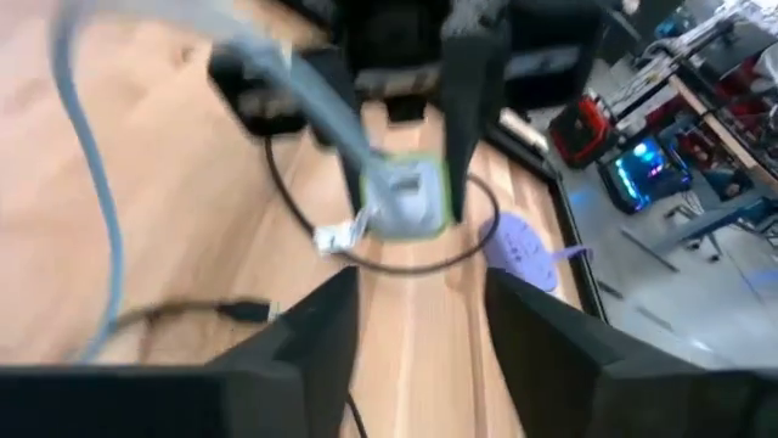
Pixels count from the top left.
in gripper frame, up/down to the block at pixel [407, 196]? 1.3 cm up.
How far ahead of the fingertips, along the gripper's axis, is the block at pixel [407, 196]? Roughly 4.0 cm.
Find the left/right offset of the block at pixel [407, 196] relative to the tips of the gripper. 0.3 cm to the left.
